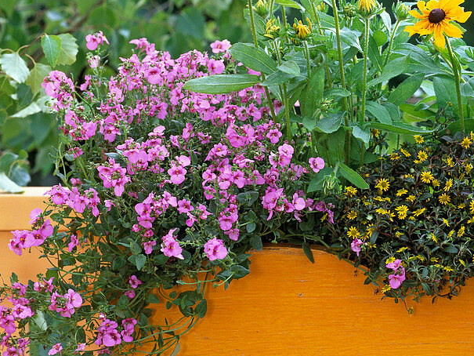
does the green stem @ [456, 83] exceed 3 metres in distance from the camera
no
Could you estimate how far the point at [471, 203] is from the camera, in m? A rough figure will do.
~1.15 metres
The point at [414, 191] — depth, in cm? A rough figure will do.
~116 centimetres
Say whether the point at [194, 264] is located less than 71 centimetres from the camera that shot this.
no
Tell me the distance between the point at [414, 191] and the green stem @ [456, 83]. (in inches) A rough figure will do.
~4 inches
